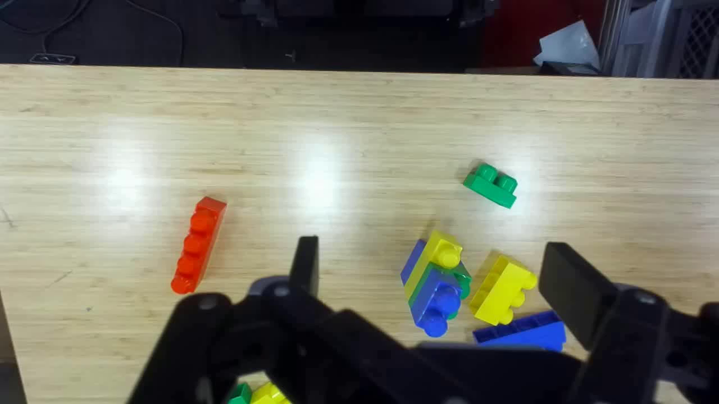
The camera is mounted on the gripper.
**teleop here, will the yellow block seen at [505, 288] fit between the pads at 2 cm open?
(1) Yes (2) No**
2

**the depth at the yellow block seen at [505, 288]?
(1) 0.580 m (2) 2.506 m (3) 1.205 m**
1

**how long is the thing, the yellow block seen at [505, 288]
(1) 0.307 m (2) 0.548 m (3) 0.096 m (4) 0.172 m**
3

